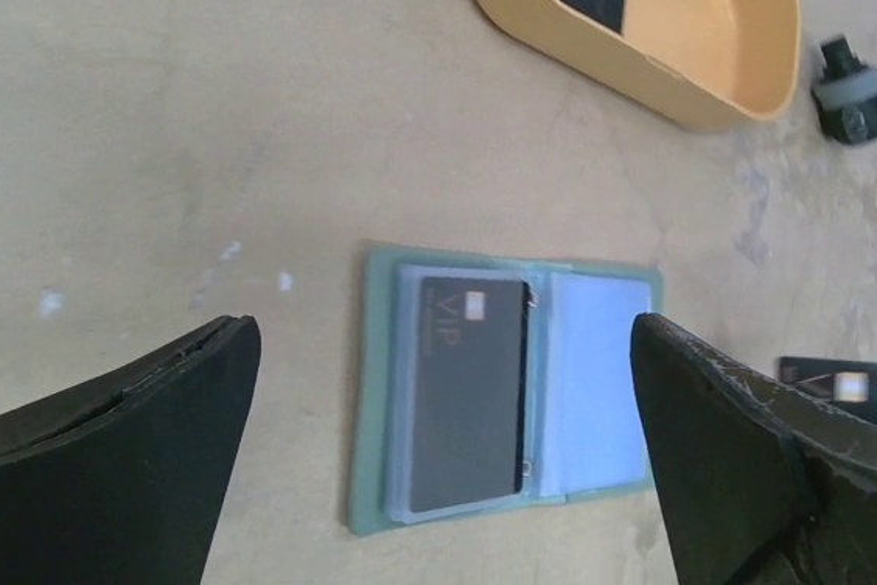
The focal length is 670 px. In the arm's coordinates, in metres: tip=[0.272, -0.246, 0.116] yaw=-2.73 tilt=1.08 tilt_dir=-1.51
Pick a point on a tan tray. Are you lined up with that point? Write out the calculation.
Tan tray: pixel (702, 59)
Where the gripper would land if lowered straight down: (291, 326)
Error right in the image ≈ 0.217 m
Error up in the image ≈ 0.143 m
Image right, in the arm's axes = (cos(yaw), sin(yaw)) = (cos(-2.73), sin(-2.73)) = (-0.916, -0.400)
Image up, in the arm's axes = (-sin(yaw), cos(yaw)) = (0.400, -0.916)
Move = error right × image right + error up × image up = 0.217 × (-0.916, -0.400) + 0.143 × (0.400, -0.916) = (-0.142, -0.218) m
Goal = tip + move = (0.272, -0.246) + (-0.142, -0.218) = (0.130, -0.464) m
Length of the move = √((-0.142)² + (-0.218)²) = 0.260 m
Lined up (within 0.02 m)? 0.260 ≥ 0.02, so no
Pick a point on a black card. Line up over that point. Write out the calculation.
Black card: pixel (473, 308)
Where the gripper would land if lowered straight down: (291, 326)
Error right in the image ≈ 0.067 m
Error up in the image ≈ 0.007 m
Image right, in the arm's axes = (cos(yaw), sin(yaw)) = (cos(-2.73), sin(-2.73)) = (-0.916, -0.400)
Image up, in the arm's axes = (-sin(yaw), cos(yaw)) = (0.400, -0.916)
Move = error right × image right + error up × image up = 0.067 × (-0.916, -0.400) + 0.007 × (0.400, -0.916) = (-0.059, -0.033) m
Goal = tip + move = (0.272, -0.246) + (-0.059, -0.033) = (0.213, -0.279) m
Length of the move = √((-0.059)² + (-0.033)²) = 0.068 m
Lined up to begin with (within 0.02 m)? 0.068 ≥ 0.02, so no
